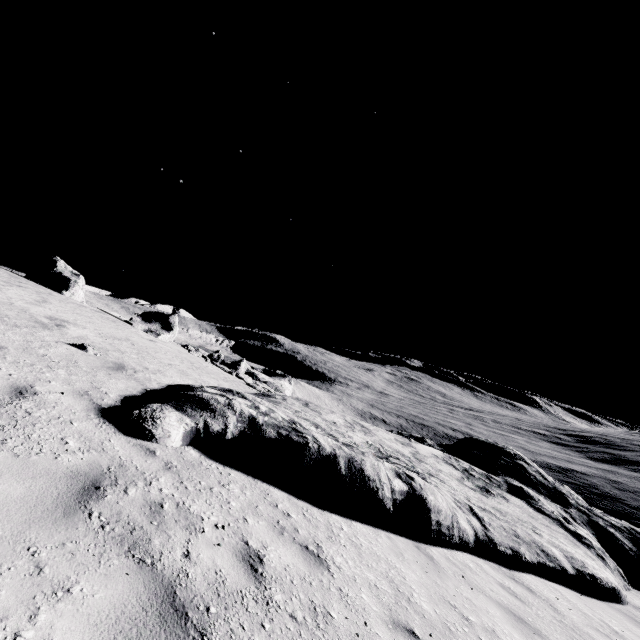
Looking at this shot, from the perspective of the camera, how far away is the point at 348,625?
339cm

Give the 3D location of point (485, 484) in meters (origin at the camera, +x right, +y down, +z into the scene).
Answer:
(7.22, 7.17, 13.95)

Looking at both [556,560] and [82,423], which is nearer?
[82,423]

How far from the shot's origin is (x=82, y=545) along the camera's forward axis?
279cm

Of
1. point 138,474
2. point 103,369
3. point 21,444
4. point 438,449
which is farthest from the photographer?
point 438,449

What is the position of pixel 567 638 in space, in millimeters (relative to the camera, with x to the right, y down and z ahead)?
(4257, 5478, 5504)

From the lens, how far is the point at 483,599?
17.8 feet

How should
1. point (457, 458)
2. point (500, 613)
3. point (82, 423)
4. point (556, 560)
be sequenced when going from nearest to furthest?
point (82, 423), point (500, 613), point (556, 560), point (457, 458)

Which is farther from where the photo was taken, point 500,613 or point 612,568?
point 612,568

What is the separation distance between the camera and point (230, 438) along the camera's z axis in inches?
245

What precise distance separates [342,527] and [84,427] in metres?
4.42

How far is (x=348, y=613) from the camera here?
3.57 metres

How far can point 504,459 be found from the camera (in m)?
17.7

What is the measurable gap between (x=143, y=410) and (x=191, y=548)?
2.99 m

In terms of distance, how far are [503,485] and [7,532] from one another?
56.5 ft

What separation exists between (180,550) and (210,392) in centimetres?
475

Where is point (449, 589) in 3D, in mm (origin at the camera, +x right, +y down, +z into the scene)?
(2104, 4379, 5199)

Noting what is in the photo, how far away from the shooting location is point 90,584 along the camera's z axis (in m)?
2.49

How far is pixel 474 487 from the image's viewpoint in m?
12.9

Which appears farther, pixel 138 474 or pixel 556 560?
pixel 556 560

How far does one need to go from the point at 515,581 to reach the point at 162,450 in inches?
315

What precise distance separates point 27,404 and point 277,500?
397 centimetres

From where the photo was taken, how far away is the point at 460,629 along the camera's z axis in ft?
14.0
